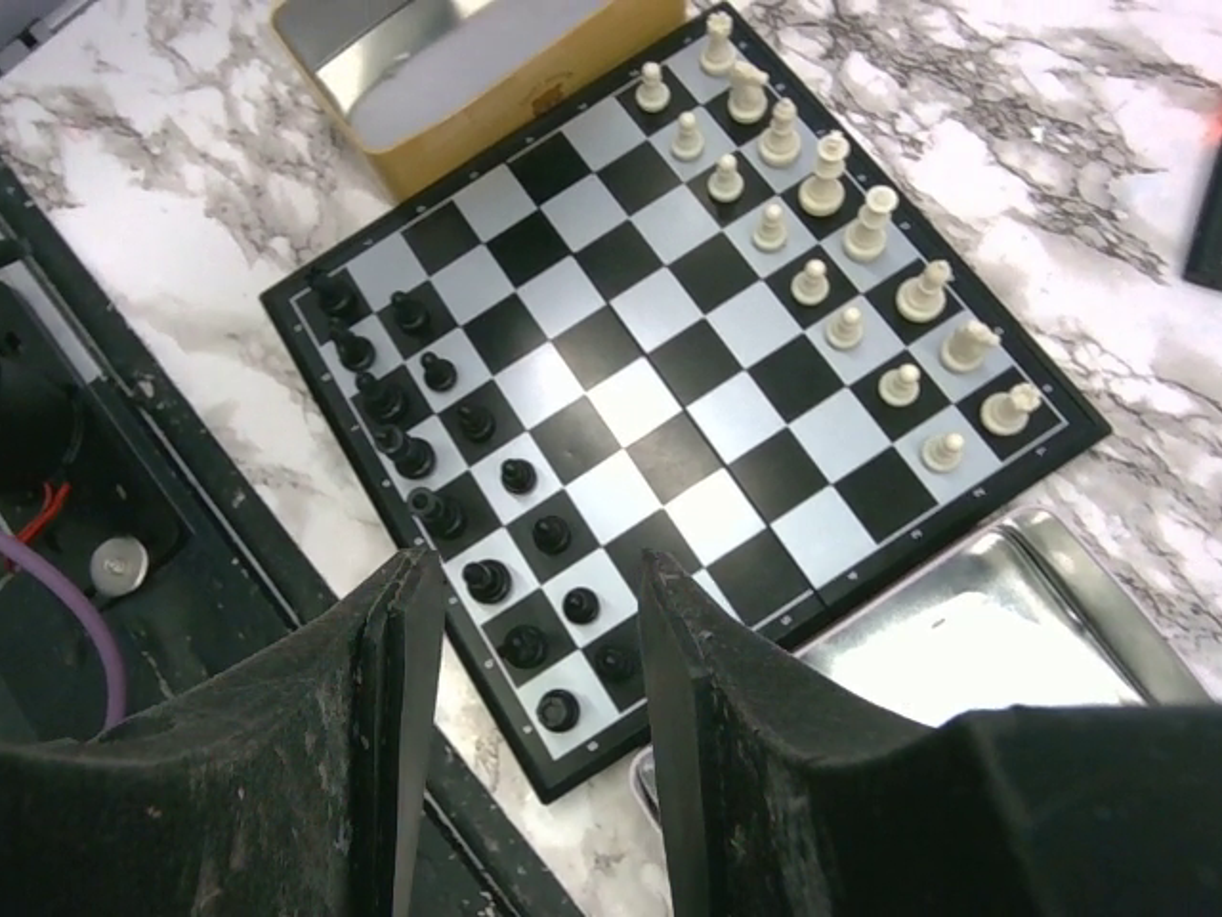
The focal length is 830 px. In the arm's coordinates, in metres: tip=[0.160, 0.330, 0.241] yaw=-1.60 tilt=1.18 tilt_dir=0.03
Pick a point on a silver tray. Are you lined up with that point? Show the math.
Silver tray: at (974, 612)
Where the gripper would land if lowered vertically: (622, 658)
Gap right in the image ≈ 0.147 m
Gap up in the image ≈ 0.016 m
Image right, in the arm's axes = (cos(yaw), sin(yaw)) = (cos(-1.60), sin(-1.60)) = (-0.029, -1.000)
Image up, in the arm's axes = (-sin(yaw), cos(yaw)) = (1.000, -0.029)
Move = gap right × image right + gap up × image up = 0.147 × (-0.029, -1.000) + 0.016 × (1.000, -0.029) = (0.012, -0.147) m
New position = tip + move = (0.160, 0.330) + (0.012, -0.147) = (0.172, 0.183) m
Length of the move = √(0.012² + (-0.147)²) = 0.147 m
Lined up (within 0.02 m)? 0.147 ≥ 0.02, so no
